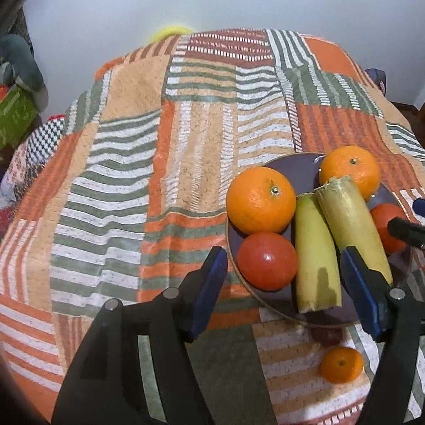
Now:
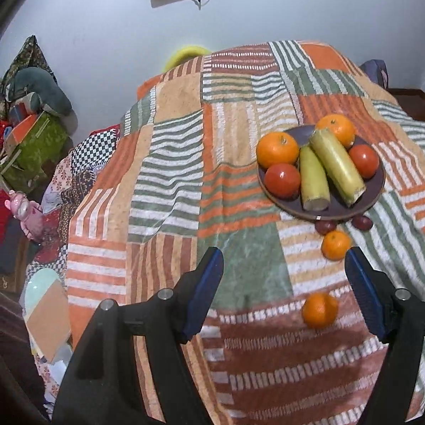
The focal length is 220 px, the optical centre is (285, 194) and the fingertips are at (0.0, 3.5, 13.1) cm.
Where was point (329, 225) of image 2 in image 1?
[332, 335]
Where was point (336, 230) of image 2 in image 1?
[345, 346]
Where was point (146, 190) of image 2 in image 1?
[70, 237]
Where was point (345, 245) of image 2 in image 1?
[357, 370]
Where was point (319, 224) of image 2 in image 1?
[318, 332]
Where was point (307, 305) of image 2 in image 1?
out of view
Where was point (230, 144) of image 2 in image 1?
[191, 174]
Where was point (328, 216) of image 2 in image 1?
[334, 322]
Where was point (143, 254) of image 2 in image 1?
[72, 331]
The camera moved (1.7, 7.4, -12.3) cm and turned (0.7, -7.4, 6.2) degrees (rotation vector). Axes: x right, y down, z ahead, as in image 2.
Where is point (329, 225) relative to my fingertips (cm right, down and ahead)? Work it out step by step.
In image 1: (332, 335)
Lens distortion: too large to triangulate
Estimated depth ≈ 26.2 cm
Right of the camera = (x - centre x) × depth / focal length = (329 - 285) × 26.2 / 220 = 5.2 cm
Down from the camera = (y - centre y) × depth / focal length = (225 - 194) × 26.2 / 220 = 3.7 cm
From the fingertips = (right, down, depth) - fingertips = (5.2, 3.7, 26.2) - (0.0, 3.5, 13.1) = (5.2, 0.2, 13.1) cm
Between the fingers? no
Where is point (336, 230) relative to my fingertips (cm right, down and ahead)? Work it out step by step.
In image 1: (345, 346)
Lens distortion: too large to triangulate
Estimated depth ≈ 24.4 cm
Right of the camera ≈ 5.9 cm
Down from the camera ≈ 4.2 cm
From the fingertips = (right, down, depth) - fingertips = (5.9, 4.2, 24.4) - (0.0, 3.5, 13.1) = (5.9, 0.7, 11.3) cm
Between the fingers? no
